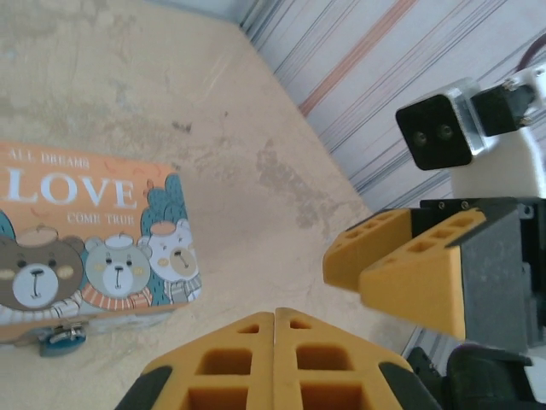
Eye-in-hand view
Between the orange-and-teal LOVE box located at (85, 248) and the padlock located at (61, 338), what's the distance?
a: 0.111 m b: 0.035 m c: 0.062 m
c: 0.062 m
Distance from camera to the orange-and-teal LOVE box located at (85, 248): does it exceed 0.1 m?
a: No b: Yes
b: Yes
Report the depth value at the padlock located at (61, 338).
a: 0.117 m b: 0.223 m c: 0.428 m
b: 0.223 m
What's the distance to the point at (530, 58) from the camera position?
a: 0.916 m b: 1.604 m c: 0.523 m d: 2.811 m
c: 0.523 m
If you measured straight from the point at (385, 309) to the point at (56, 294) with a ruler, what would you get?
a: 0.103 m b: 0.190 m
b: 0.190 m
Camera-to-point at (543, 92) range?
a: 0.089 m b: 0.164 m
b: 0.164 m
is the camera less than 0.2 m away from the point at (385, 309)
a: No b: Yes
b: Yes
